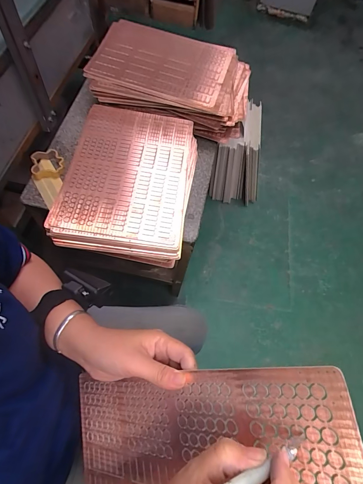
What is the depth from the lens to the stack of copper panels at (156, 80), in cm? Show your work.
Edge pixels: (86, 64), (244, 117)
Real size across the view: about 45.3 cm
Size in pixels = sqrt((244 - 86)^2 + (117 - 64)^2) = 167 px
Focal length: about 290 px
Distance from the camera = focal length * real size / size in pixels = 290 * 45.3 / 167 = 78.7 cm
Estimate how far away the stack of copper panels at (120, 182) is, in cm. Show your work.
Edge pixels: (132, 110), (108, 253)
Real size across the view: about 32.0 cm
Size in pixels = sqrt((132 - 108)^2 + (253 - 110)^2) = 145 px
Distance from the camera = focal length * real size / size in pixels = 290 * 32.0 / 145 = 64.0 cm
